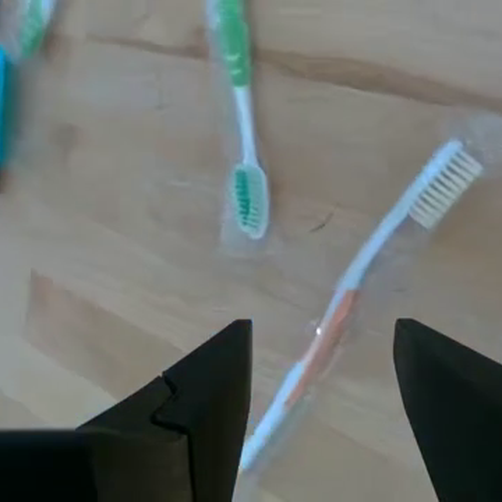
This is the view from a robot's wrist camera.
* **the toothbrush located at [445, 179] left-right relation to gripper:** Right.
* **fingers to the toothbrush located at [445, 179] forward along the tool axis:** 2.6 in.
